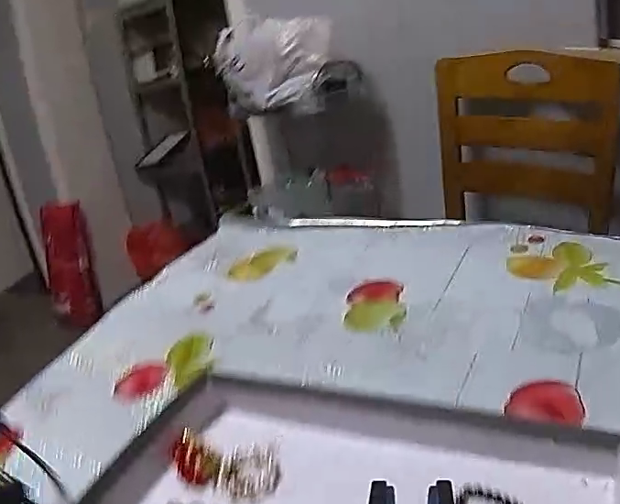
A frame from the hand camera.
z offset pixel (120, 334) from the fruit-print table located at (504, 312) ... 0.11 m
pixel (139, 283) camera depth ... 2.68 m
pixel (266, 67) distance from the fruit-print table located at (504, 312) ... 0.96 m
pixel (192, 28) depth value ... 2.44 m
distance camera to pixel (93, 301) ... 2.40 m
pixel (81, 81) range from camera ... 2.32 m
pixel (192, 28) ↔ pixel (139, 283) distance ... 1.22 m
